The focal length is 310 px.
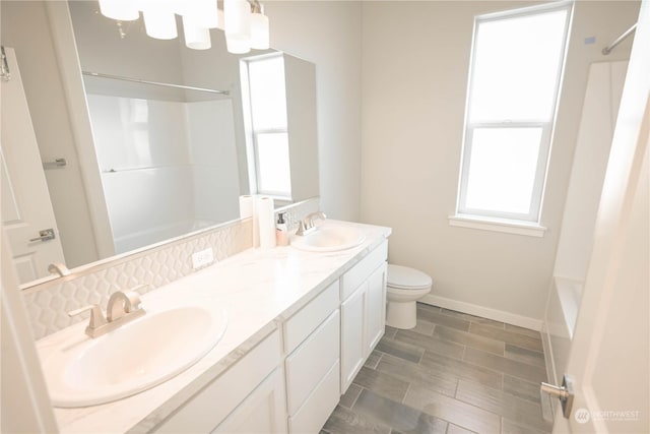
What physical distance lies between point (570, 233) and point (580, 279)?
1.10 feet

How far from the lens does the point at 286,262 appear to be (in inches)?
62.4

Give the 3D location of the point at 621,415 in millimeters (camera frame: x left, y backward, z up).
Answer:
(-452, -478, -302)

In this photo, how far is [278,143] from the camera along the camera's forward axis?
2016mm

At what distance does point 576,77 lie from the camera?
201 cm

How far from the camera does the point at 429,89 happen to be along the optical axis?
2.50 metres

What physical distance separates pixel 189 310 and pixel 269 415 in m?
0.49

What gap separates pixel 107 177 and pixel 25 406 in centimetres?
100

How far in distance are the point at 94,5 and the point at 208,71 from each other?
48 cm

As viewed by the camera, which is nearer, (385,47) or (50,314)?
(50,314)

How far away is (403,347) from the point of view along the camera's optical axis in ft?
7.57

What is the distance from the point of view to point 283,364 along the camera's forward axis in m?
1.21

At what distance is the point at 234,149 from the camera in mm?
1718

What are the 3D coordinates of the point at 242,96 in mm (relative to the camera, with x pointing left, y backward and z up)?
(459, -1738, 671)

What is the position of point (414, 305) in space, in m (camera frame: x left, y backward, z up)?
(-0.73, -2.53, -0.71)

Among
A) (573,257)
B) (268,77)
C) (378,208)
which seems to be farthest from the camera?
(378,208)

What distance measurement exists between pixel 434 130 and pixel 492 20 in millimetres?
838

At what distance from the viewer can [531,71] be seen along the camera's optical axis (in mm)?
2215

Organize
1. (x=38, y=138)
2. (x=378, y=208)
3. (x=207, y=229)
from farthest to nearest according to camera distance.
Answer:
(x=378, y=208)
(x=207, y=229)
(x=38, y=138)

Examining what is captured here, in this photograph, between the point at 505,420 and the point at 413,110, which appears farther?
the point at 413,110

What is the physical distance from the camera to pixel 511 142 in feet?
7.89

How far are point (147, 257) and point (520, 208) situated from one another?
2568 millimetres

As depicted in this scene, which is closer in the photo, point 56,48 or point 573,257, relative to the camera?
point 56,48
